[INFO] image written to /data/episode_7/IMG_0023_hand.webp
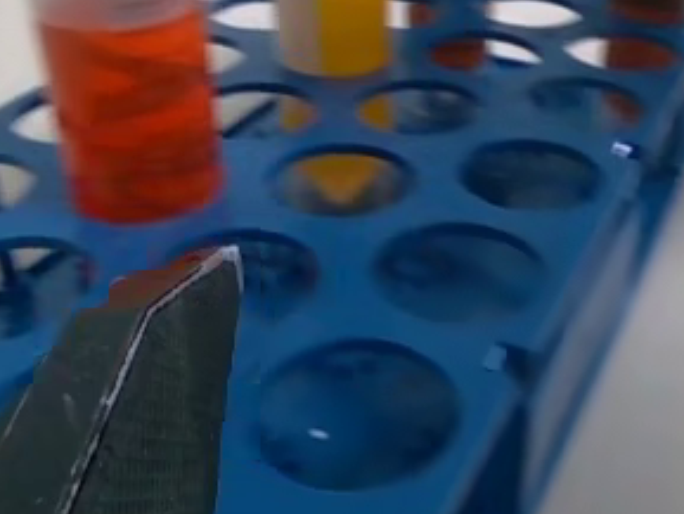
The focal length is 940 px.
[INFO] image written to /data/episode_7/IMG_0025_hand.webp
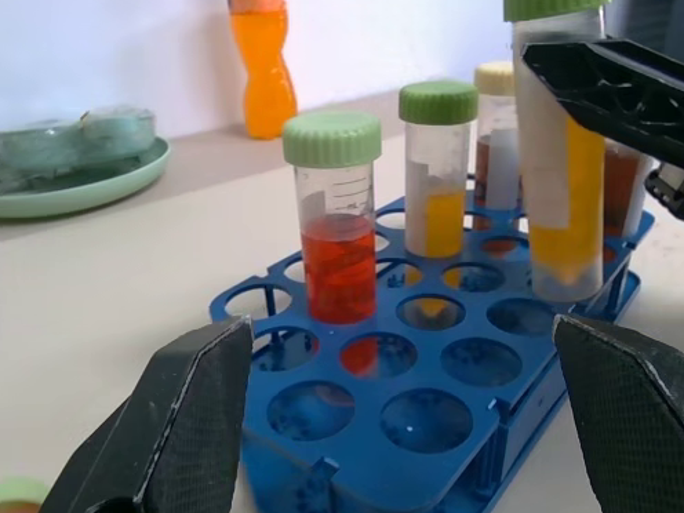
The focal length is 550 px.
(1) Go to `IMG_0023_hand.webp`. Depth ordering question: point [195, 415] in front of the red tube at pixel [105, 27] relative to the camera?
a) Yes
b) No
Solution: a
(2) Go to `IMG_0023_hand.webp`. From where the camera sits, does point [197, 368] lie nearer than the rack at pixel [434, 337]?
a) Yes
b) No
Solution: a
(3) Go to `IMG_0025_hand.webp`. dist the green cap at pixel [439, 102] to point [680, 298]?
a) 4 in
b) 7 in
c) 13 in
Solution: b
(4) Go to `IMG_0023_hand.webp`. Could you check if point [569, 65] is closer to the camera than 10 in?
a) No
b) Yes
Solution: b
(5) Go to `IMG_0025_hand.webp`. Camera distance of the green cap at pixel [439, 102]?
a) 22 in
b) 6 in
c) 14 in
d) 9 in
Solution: d
